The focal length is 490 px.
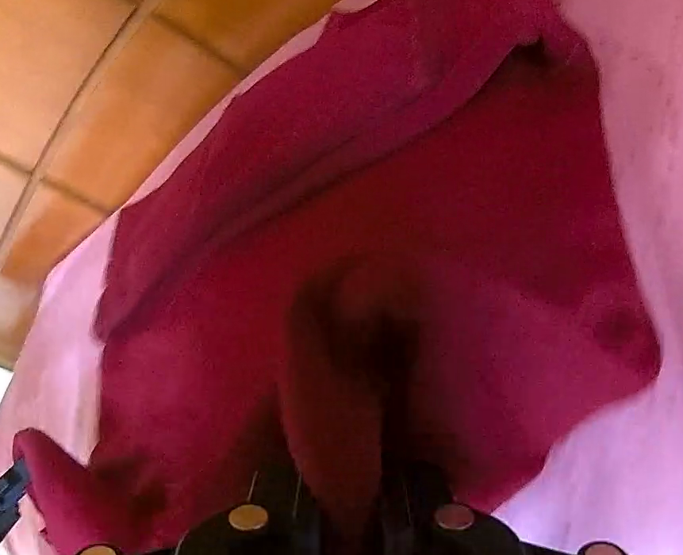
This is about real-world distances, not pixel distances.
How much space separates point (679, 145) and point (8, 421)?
1.02 metres

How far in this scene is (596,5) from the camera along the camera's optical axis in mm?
187

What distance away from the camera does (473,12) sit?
0.685 ft

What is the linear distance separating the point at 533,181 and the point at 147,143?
2.091 feet

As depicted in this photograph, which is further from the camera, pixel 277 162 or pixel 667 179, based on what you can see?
pixel 277 162

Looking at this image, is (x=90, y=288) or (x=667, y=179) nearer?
(x=667, y=179)

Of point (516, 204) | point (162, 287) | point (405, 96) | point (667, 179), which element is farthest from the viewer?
point (162, 287)

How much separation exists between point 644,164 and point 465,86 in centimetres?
8.7

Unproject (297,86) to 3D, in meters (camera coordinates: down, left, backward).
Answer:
(-0.118, 0.027, -0.285)

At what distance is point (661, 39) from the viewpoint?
0.15 metres

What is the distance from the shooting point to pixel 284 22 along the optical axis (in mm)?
516

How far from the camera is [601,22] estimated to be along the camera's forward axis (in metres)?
0.18

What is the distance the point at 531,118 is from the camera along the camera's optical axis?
0.18 meters

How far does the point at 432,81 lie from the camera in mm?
210

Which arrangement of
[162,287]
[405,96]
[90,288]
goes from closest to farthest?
1. [405,96]
2. [162,287]
3. [90,288]

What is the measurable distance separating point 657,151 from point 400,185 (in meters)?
0.11

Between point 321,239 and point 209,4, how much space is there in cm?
41.9

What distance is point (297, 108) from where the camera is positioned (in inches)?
10.75

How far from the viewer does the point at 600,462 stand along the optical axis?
0.12 m

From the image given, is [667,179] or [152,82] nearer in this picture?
[667,179]

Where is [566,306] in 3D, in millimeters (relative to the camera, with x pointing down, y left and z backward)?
(8, -69, -139)

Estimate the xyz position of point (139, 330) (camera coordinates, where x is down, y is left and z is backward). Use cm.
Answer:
(3.8, 15.2, -34.3)

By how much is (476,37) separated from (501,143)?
0.190 feet
